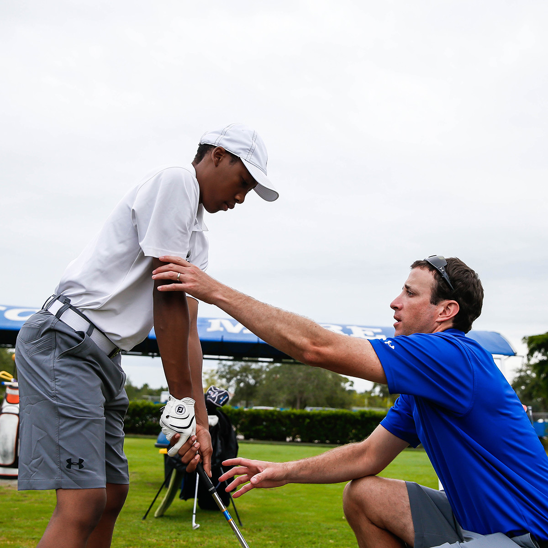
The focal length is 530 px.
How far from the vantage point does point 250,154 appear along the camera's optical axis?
2402 mm

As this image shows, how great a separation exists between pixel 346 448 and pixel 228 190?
1.43 meters

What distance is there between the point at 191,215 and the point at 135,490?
6704 millimetres

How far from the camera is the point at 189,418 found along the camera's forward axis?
7.93 ft

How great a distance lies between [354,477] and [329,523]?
3.69m

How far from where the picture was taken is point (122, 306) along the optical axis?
2.23 metres

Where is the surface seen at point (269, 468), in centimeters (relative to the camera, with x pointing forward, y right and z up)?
(243, -2, -89)

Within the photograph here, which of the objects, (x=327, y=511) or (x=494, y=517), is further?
(x=327, y=511)

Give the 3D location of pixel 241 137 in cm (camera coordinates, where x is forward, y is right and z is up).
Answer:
(241, -15, 62)

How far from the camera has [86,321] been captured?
7.08 ft

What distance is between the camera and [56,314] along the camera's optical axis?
2.15m

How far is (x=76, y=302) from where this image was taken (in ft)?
7.17

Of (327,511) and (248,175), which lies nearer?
(248,175)

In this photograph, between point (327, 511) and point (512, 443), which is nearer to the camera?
point (512, 443)

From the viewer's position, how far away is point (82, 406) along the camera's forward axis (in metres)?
2.04

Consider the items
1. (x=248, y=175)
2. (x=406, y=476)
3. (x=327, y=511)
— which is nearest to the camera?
(x=248, y=175)

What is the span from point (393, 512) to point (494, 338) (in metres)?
10.5

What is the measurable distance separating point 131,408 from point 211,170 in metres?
19.8

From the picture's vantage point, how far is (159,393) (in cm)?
6122

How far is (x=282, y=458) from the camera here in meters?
13.3

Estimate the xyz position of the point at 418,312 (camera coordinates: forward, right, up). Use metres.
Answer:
(2.55, 0.69, -0.19)

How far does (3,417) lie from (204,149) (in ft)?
23.9

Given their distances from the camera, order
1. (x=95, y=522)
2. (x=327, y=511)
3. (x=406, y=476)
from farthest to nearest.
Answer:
1. (x=406, y=476)
2. (x=327, y=511)
3. (x=95, y=522)
